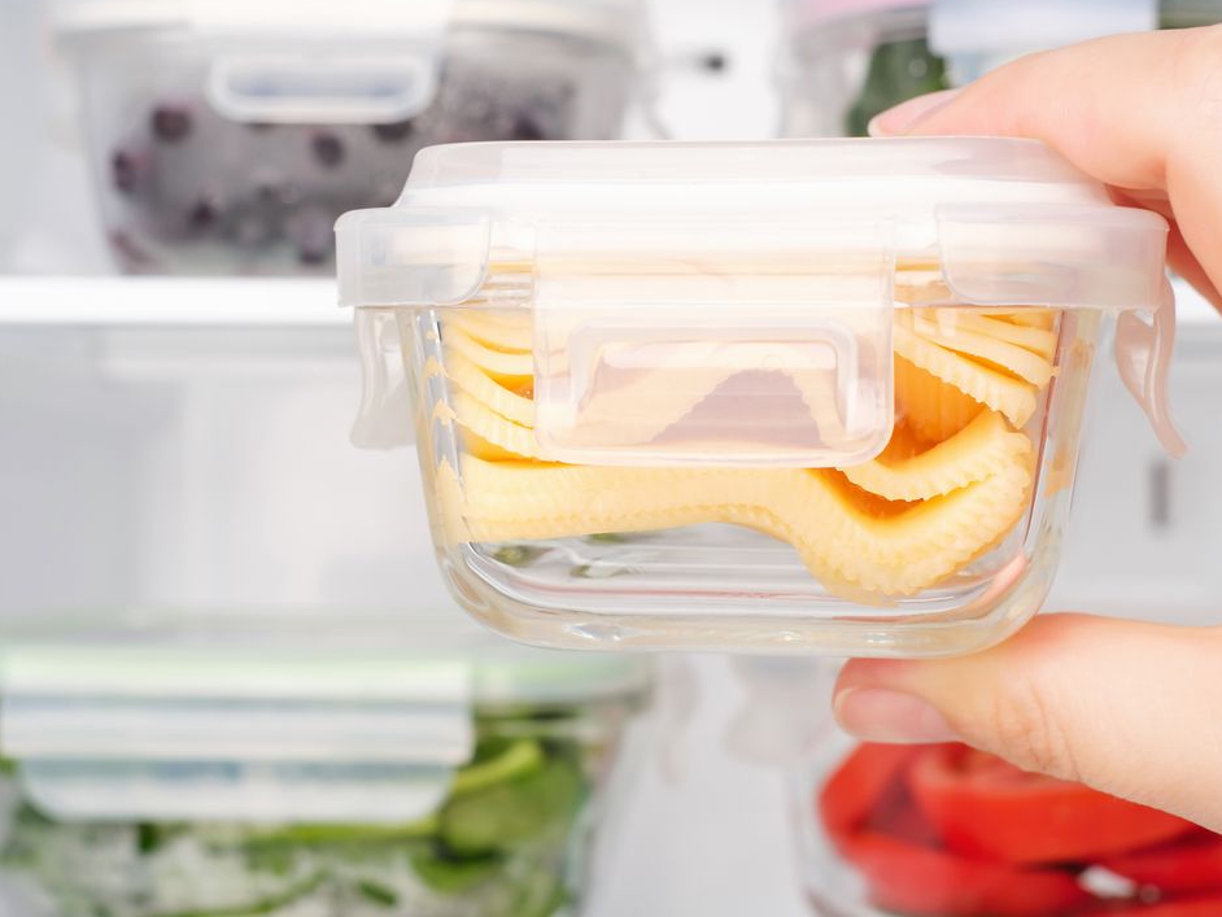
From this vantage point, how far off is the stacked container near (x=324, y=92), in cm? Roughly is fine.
55 centimeters
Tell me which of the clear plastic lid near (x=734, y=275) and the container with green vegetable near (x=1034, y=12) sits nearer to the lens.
The clear plastic lid
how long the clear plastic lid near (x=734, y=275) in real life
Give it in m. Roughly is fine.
0.13 meters
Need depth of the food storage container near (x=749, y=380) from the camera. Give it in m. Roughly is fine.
0.37 meters
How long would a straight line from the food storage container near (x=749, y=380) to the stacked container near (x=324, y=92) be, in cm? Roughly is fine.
22 centimeters
